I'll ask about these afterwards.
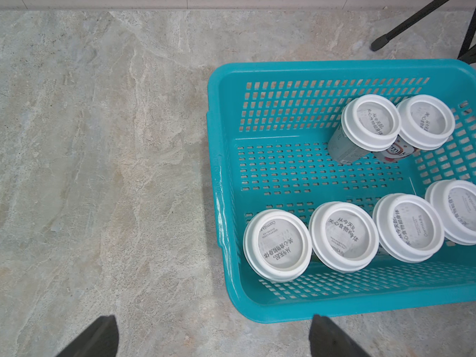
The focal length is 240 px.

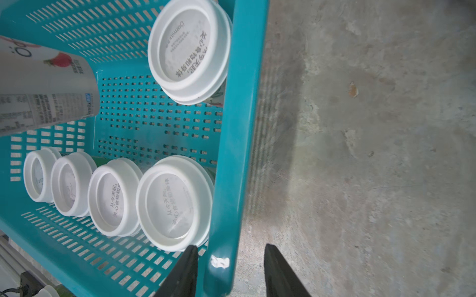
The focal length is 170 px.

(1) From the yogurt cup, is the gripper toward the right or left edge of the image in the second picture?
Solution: right
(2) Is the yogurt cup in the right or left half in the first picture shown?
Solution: right
